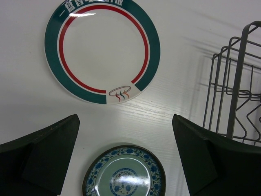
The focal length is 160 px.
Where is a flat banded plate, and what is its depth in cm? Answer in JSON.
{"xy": [102, 50], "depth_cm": 29.0}
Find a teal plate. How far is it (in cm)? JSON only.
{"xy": [124, 173], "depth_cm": 29.1}
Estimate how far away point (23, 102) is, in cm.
26.0
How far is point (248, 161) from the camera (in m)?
0.055
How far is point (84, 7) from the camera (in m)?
0.281
